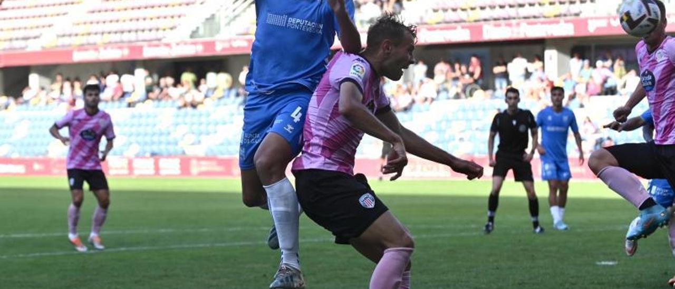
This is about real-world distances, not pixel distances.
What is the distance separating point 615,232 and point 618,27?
15.4 m

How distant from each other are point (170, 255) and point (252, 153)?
5489 mm

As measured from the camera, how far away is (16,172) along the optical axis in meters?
40.4

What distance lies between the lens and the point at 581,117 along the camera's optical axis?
2988 centimetres

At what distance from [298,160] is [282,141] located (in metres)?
0.73

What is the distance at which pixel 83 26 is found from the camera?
42.4 meters

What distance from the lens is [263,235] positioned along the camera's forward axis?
15.6 meters

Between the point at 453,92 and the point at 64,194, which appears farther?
the point at 453,92

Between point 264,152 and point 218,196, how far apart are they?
1830 cm

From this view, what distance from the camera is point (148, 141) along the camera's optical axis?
127 ft

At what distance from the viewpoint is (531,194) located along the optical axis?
16078mm

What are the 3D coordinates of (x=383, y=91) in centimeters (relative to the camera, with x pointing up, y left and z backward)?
(33, -28, -690)

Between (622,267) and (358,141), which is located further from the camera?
(622,267)

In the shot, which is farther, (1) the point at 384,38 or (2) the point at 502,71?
(2) the point at 502,71

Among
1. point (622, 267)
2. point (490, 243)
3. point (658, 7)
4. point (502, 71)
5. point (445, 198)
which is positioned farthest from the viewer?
point (502, 71)

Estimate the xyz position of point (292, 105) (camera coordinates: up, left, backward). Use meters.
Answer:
(0.27, 0.30, -7.54)

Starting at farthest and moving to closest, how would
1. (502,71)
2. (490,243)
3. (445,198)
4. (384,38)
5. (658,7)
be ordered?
(502,71) → (445,198) → (490,243) → (658,7) → (384,38)

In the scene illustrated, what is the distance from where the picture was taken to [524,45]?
34.9 meters

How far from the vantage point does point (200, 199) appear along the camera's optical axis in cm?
2453

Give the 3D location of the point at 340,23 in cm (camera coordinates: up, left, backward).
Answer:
(77, -2, -708)

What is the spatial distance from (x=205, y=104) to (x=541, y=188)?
1535 cm

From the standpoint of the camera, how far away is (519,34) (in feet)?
103

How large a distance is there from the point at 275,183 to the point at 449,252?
235 inches
